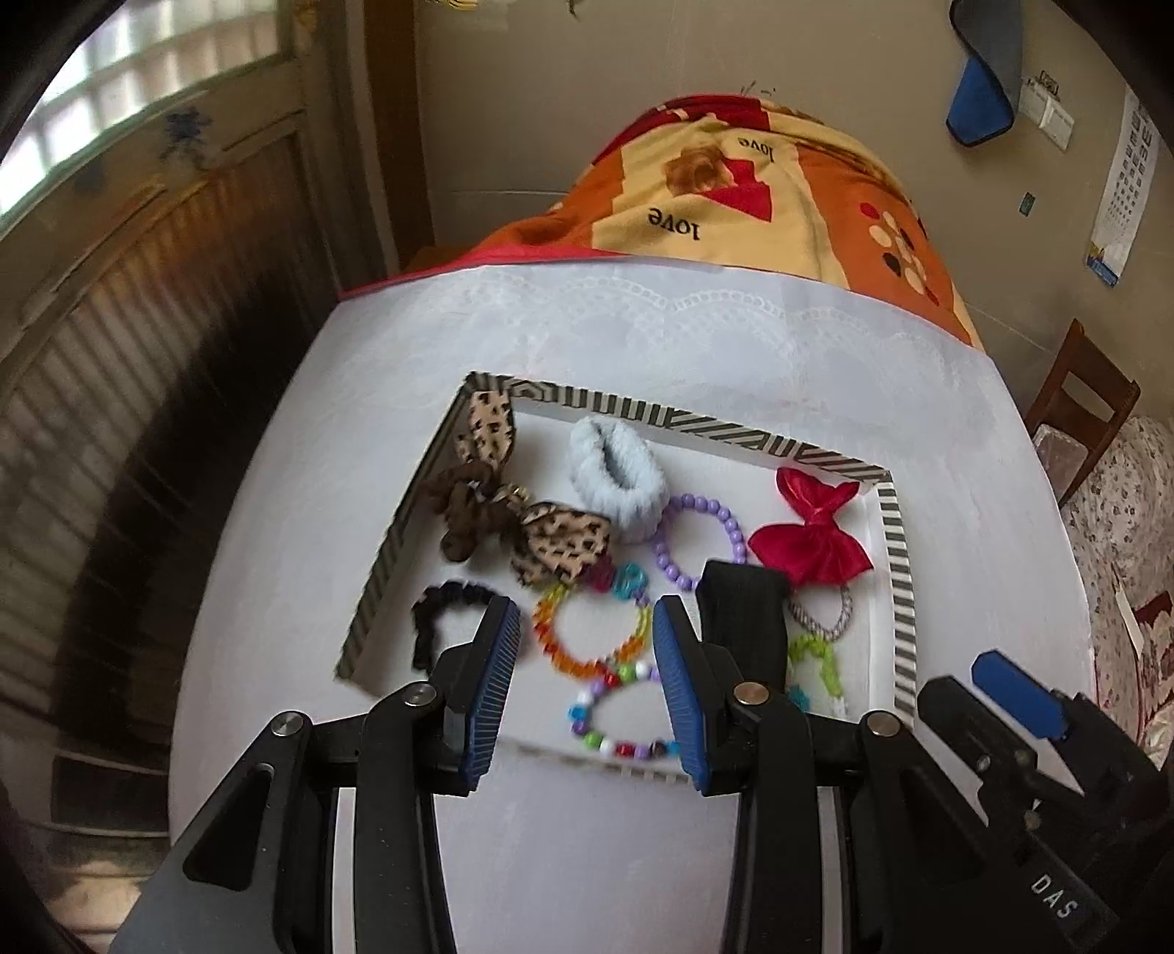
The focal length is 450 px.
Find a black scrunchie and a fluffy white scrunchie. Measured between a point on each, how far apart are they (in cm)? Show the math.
Black scrunchie: at (470, 594), depth: about 25.1 cm
Fluffy white scrunchie: at (617, 494), depth: about 25.1 cm
Gap across the image: about 10.2 cm
Depth gap = 25.1 - 25.1 = 0.0 cm
Total distance = sqrt(gap across the image^2 + depth gap^2) = sqrt(10.2^2 + 0.0^2) = 10.2 cm
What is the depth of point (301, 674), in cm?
22.1
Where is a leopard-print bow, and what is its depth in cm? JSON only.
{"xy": [556, 541], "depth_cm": 26.0}
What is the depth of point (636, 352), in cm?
34.6
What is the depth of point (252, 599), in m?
0.239
